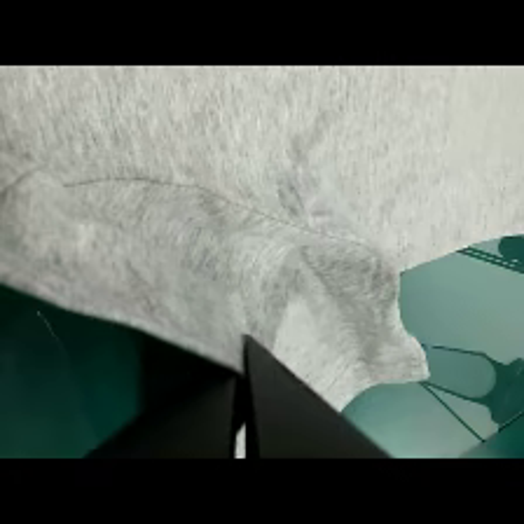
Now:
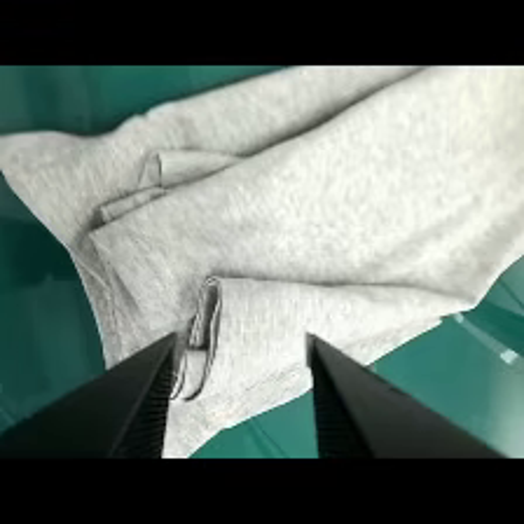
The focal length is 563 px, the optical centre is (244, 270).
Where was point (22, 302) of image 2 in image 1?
out of view
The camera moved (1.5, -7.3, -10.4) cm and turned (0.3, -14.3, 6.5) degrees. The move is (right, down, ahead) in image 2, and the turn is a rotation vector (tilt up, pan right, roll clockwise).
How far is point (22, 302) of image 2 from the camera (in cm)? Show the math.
In image 1: out of view, so can't triangulate
Estimated depth ≈ 26.5 cm
